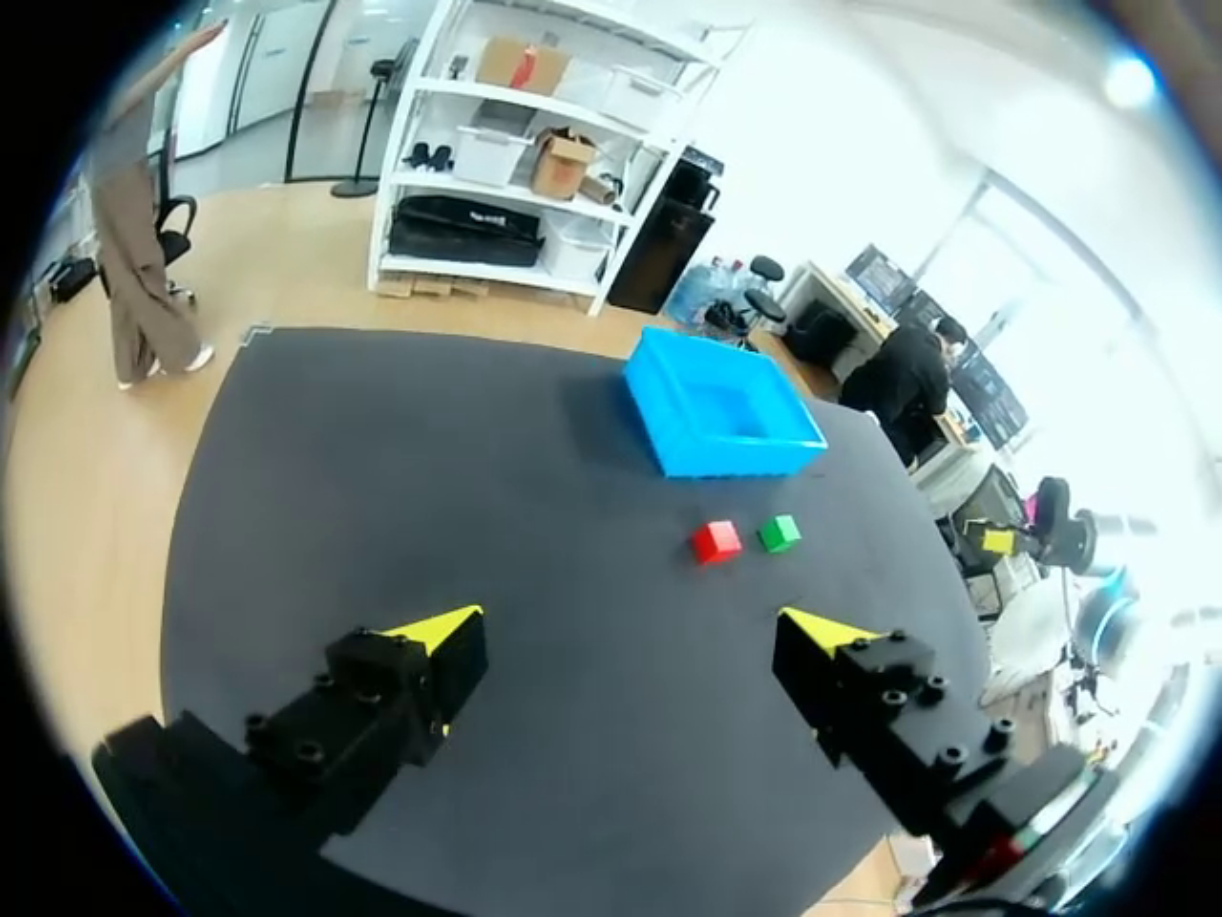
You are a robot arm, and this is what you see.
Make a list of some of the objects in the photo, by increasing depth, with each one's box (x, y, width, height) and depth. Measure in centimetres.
- red cube: [691, 520, 52, 45], 35.3 cm
- green cube: [758, 514, 44, 40], 39.9 cm
- blue plastic bin: [624, 329, 203, 149], 51.7 cm
- white plastic box: [453, 126, 78, 61], 107.7 cm
- white metal shelf: [390, 170, 244, 55], 111.1 cm
- brown cardboard box: [531, 128, 65, 73], 117.8 cm
- black case: [390, 195, 152, 72], 130.3 cm
- white plastic box: [540, 212, 73, 69], 159.7 cm
- white metal shelf: [380, 254, 220, 42], 166.0 cm
- black office chair: [705, 256, 80, 96], 199.1 cm
- water bottle: [664, 258, 60, 67], 219.0 cm
- computer monitor: [846, 245, 69, 70], 234.5 cm

